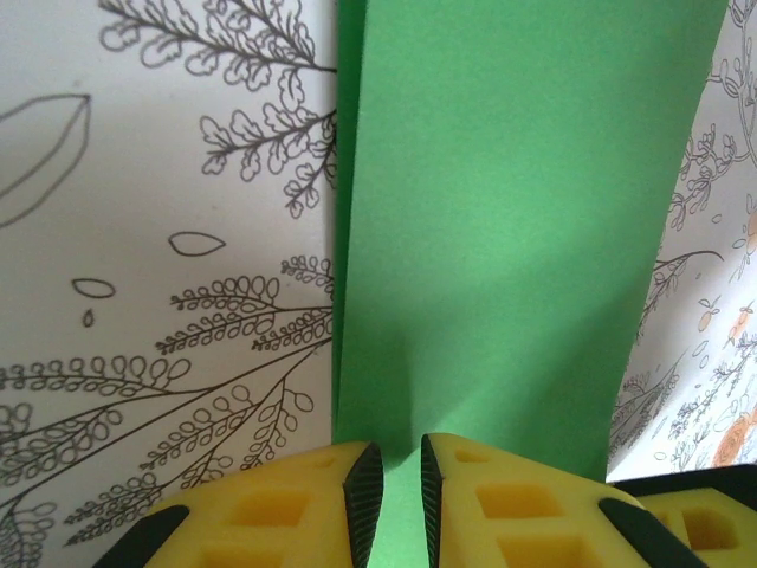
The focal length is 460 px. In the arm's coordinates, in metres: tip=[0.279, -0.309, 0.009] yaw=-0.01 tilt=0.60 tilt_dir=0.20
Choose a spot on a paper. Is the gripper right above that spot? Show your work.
Paper: pixel (509, 237)
Where the gripper would land: (389, 451)
Error right in the picture ~ 0.030 m
Error up in the picture ~ 0.041 m
Picture right, in the arm's axes = (cos(yaw), sin(yaw)) = (cos(-0.01), sin(-0.01)) = (1.000, -0.010)
Picture up, in the arm's axes = (-sin(yaw), cos(yaw)) = (0.010, 1.000)
Move = error right * picture right + error up * picture up = 0.030 * (1.000, -0.010) + 0.041 * (0.010, 1.000) = (0.030, 0.041) m
Goal = tip + move = (0.279, -0.309) + (0.030, 0.041) = (0.309, -0.268) m
Distance to move = sqrt(0.030**2 + 0.041**2) = 0.051 m
Lined up (within 0.02 m)? 0.051 >= 0.02, so no
